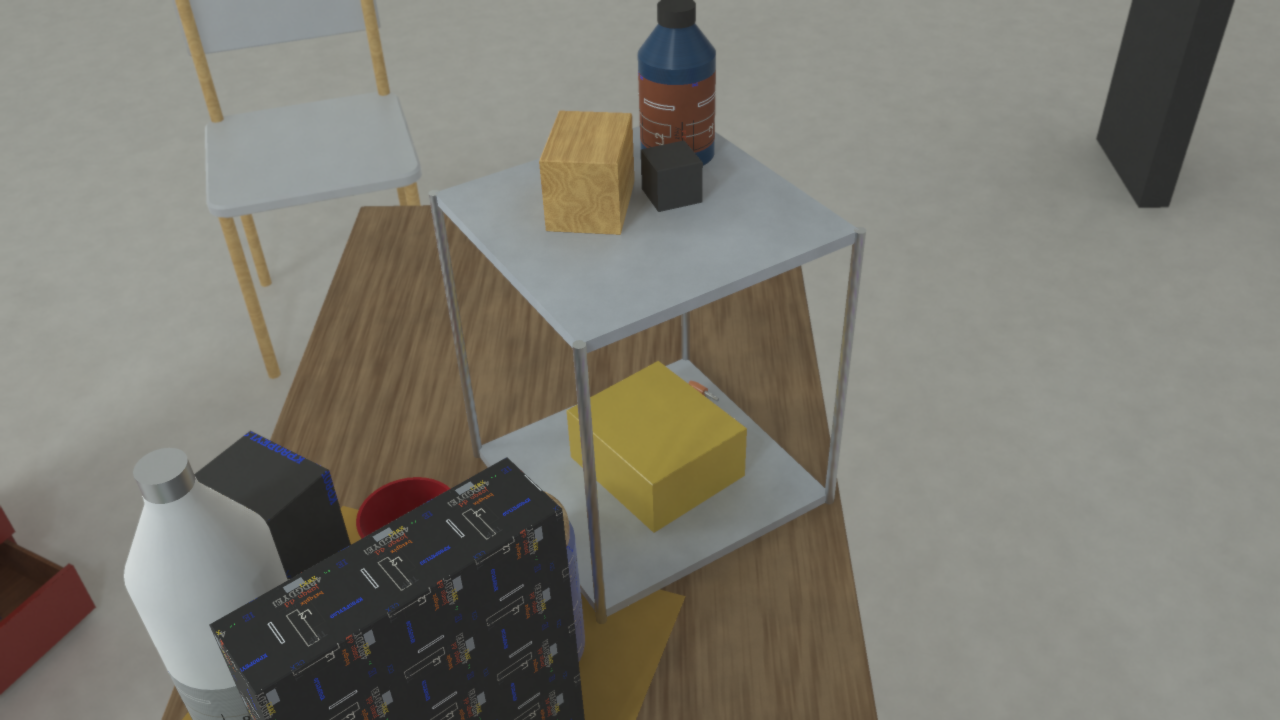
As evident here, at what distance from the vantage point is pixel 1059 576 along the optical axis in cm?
205.1

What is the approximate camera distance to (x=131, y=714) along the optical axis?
74.10 inches

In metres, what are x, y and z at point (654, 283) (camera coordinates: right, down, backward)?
(0.010, -0.054, -0.794)

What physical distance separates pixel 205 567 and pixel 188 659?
0.073 m

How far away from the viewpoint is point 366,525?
3.042ft

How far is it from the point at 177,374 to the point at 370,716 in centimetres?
215.7

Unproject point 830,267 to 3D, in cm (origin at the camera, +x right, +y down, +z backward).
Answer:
(48.3, -23.4, -282.8)

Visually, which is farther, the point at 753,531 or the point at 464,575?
the point at 753,531

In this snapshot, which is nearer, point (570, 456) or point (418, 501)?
point (418, 501)

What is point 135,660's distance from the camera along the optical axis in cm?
196.6

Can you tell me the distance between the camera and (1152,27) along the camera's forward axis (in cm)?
289.3

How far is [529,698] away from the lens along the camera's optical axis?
2.384 feet

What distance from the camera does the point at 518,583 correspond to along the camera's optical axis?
25.87 inches

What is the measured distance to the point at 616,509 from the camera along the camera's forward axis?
1.012 meters

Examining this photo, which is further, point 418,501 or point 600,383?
point 600,383

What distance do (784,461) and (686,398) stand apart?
0.370 ft

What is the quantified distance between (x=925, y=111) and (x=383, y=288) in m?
2.549
